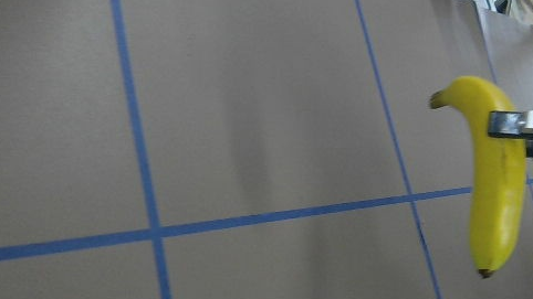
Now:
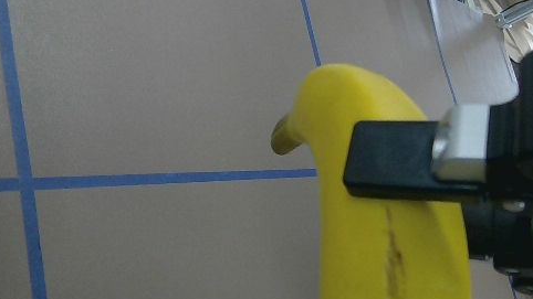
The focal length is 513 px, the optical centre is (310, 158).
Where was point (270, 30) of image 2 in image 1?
[340, 69]
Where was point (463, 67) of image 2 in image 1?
[514, 82]
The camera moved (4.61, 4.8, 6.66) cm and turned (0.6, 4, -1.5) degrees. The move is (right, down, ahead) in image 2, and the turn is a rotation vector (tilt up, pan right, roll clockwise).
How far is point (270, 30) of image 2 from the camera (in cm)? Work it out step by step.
In image 1: (340, 69)
Lens distortion: small
With the camera's turn undone = (340, 69) rotated by (-0.6, -4, 1.5) degrees = (306, 75)
Parallax in y = 75 - 30 = 45 px
Pixels from centre = 75 - 158 = -83 px
Depth = (focal length * move down - pixels from centre * move ahead) / parallax = (513 * 4.8 - (-83) * 6.66) / 45 = (2462.4 - (-552.78)) / 45 = 3015.18 / 45 = 67.0 cm
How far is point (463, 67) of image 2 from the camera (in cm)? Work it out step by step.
In image 1: (514, 82)
Lens distortion: small
With the camera's turn undone = (514, 82) rotated by (-0.6, -4, 1.5) degrees = (475, 94)
Parallax in y = 94 - 67 = 27 px
Pixels from centre = 94 - 158 = -64 px
Depth = (focal length * move down - pixels from centre * move ahead) / parallax = (513 * 4.8 - (-64) * 6.66) / 27 = (2462.4 - (-426.24)) / 27 = 2888.64 / 27 = 107.0 cm
